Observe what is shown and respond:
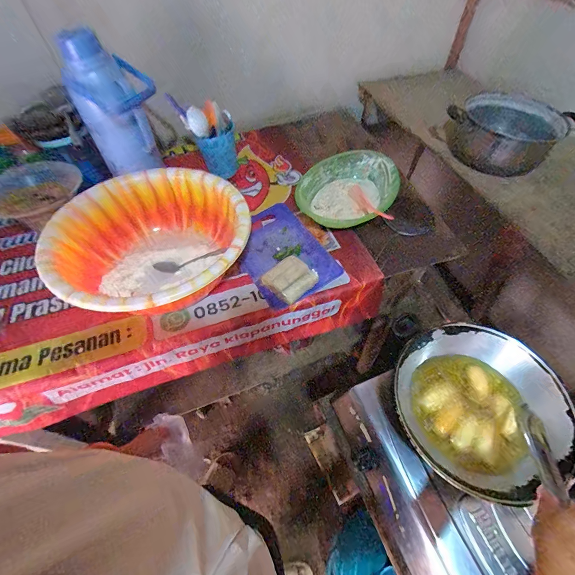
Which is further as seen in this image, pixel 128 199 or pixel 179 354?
pixel 128 199

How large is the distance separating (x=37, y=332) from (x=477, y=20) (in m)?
1.552

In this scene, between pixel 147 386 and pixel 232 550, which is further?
pixel 147 386

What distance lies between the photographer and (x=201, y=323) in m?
0.623

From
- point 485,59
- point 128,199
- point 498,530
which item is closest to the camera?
point 498,530

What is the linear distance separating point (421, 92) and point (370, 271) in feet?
3.008

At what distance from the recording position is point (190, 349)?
63.6 centimetres

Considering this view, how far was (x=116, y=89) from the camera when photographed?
60.3 centimetres

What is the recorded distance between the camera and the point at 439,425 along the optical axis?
1.928 ft

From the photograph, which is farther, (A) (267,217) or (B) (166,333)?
(A) (267,217)

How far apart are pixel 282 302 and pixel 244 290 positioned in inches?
3.58

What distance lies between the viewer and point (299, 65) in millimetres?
965

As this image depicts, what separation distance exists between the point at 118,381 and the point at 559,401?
0.862 meters

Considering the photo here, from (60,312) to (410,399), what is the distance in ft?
2.457

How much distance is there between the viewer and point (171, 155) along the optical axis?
98.7 centimetres

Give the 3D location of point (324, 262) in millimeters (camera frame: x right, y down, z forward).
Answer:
(88, -60, 726)

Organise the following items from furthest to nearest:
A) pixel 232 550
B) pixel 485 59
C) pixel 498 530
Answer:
pixel 485 59
pixel 498 530
pixel 232 550

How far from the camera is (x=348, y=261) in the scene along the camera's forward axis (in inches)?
28.63

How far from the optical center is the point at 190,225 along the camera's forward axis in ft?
2.569

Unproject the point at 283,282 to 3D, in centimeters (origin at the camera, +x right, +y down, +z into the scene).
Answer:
(-0.9, -1.1, 63.6)

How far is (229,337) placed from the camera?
0.659 m

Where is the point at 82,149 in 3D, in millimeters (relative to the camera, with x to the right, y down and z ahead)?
(-526, -356, 777)

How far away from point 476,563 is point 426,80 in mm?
1419
